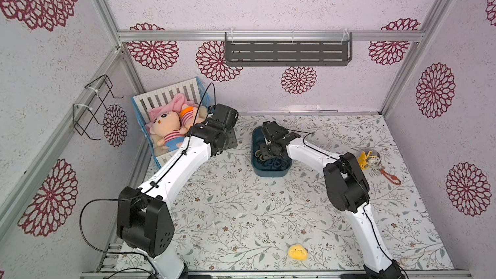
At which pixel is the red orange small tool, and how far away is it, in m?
(391, 177), 1.009 m
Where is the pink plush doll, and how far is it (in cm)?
(163, 121), 98.5 cm
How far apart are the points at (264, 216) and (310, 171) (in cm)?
27.6
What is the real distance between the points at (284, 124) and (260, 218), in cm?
49.1
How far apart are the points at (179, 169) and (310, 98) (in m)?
0.89
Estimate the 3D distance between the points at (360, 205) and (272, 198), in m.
0.39
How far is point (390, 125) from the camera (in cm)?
125.0
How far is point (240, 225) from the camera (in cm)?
88.3
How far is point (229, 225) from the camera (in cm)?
88.4
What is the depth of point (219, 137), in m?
0.62
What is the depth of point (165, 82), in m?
1.13
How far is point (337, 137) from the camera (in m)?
1.15
